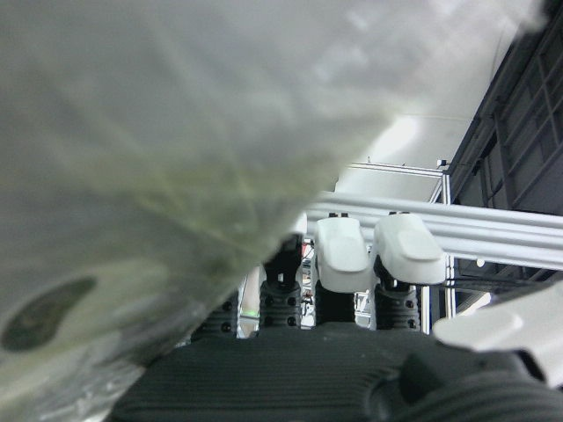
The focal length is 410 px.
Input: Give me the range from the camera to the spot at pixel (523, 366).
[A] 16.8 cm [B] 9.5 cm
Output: B
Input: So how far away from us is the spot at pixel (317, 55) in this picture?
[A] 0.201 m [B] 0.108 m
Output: A
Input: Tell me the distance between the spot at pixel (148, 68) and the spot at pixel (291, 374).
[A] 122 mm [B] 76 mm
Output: A
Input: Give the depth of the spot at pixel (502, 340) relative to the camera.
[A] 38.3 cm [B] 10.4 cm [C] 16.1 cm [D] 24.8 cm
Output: B
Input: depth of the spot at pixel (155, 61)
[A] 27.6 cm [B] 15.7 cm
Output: B
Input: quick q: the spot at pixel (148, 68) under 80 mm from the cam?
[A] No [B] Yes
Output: A
